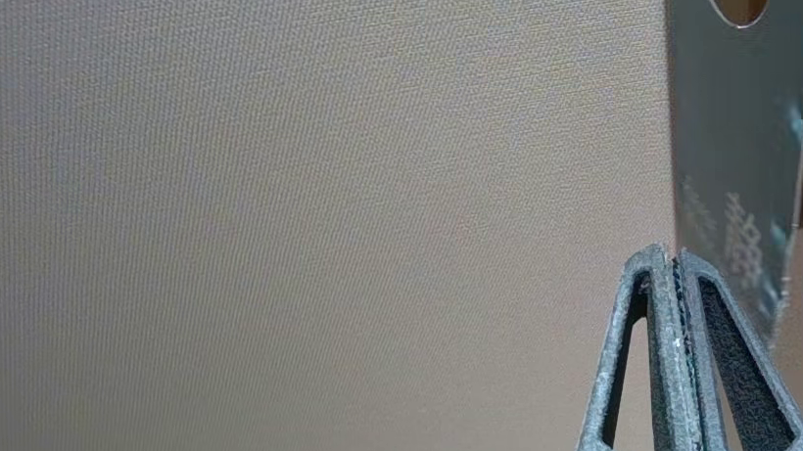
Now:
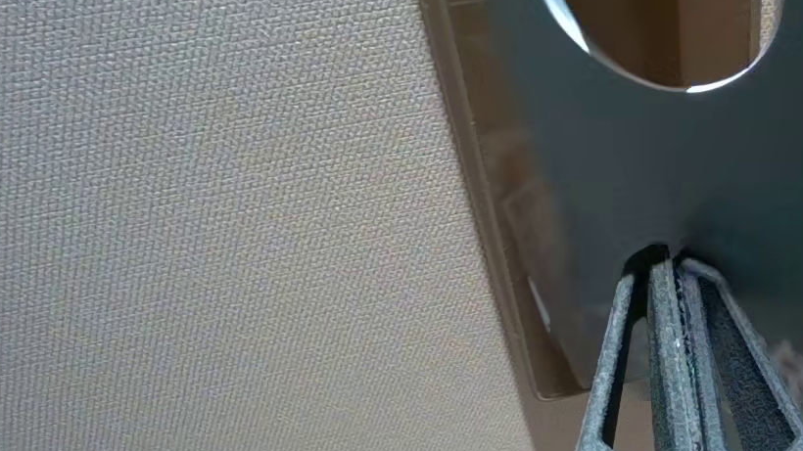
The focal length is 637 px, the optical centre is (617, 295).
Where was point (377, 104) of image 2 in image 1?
[615, 12]
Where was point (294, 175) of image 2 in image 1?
[551, 61]
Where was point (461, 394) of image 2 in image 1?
[628, 242]
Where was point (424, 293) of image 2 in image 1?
[618, 157]
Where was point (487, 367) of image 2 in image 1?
[650, 221]
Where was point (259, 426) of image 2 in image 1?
[485, 255]
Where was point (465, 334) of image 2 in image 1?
[640, 192]
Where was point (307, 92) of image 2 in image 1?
[572, 1]
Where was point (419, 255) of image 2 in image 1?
[621, 128]
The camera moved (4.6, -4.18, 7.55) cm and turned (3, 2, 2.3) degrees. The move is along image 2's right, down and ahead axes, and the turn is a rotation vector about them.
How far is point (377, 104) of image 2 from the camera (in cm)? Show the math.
Same point in image 1: (615, 12)
Lens distortion: small
Corrected for the turn = (615, 12) rotated by (-3, -2, -2.3) degrees = (583, 52)
Shift in x = 583 - 377 = 206 px
Pixels from centre = 583 - 617 = -34 px
Depth = (focal length * move right - pixels from centre * move ahead) / shift = (637 * 4.6 - (-34) * 7.55) / 206 = (2930.2 - (-256.7)) / 206 = 3186.9 / 206 = 15.5 cm
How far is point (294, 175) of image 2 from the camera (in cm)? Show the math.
Same point in image 1: (551, 61)
Lens distortion: small
Corrected for the turn = (551, 61) rotated by (-3, -2, -2.3) degrees = (521, 100)
Shift in x = 521 - 294 = 227 px
Pixels from centre = 521 - 617 = -96 px
Depth = (focal length * move right - pixels from centre * move ahead) / shift = (637 * 4.6 - (-96) * 7.55) / 227 = (2930.2 - (-724.8)) / 227 = 3655 / 227 = 16.1 cm
